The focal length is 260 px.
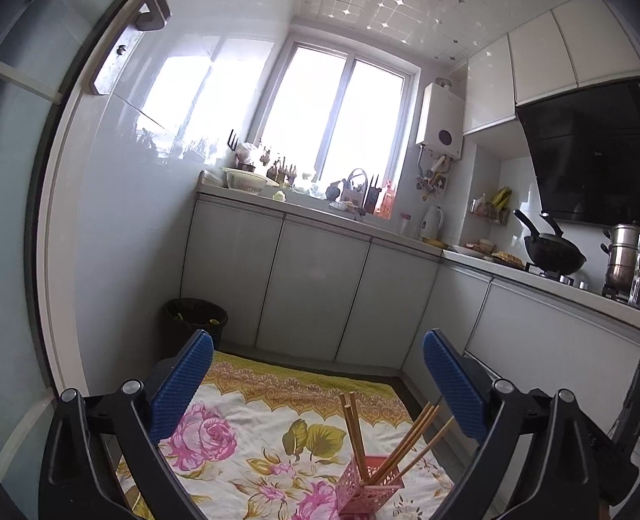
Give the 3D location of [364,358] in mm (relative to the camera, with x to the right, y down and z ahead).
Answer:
(230, 512, 1274)

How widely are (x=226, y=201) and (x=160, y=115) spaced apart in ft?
1.798

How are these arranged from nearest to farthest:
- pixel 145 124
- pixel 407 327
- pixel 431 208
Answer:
pixel 145 124
pixel 407 327
pixel 431 208

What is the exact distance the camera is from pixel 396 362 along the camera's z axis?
1314mm

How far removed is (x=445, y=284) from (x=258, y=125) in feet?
5.095

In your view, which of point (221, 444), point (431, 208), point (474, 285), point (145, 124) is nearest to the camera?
point (221, 444)

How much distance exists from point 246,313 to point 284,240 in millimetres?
374

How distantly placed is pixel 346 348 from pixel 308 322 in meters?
0.247

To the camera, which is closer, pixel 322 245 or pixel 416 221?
pixel 322 245

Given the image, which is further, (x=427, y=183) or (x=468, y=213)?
(x=427, y=183)

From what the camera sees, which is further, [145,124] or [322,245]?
[322,245]

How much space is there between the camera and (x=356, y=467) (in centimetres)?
30.2

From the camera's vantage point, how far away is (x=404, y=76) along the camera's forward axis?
5.518ft

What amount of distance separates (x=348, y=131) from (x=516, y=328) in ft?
5.363

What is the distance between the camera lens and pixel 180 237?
94.4 centimetres

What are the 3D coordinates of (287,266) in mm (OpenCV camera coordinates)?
(-142, 30, 1123)

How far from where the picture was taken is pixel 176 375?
7.3 cm

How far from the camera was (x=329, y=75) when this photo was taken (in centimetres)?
163.4

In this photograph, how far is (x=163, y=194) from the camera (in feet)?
2.252

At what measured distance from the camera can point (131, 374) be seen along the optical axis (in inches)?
24.19

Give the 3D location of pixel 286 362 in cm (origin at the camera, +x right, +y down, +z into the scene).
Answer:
(-16.0, 49.3, 117.6)

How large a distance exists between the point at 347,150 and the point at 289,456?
70.77 inches

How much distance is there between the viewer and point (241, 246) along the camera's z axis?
1078 mm
